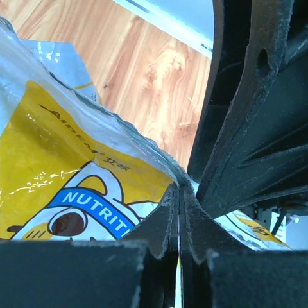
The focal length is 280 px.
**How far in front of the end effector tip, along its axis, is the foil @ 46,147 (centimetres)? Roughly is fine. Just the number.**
2

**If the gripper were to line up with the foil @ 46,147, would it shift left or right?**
left

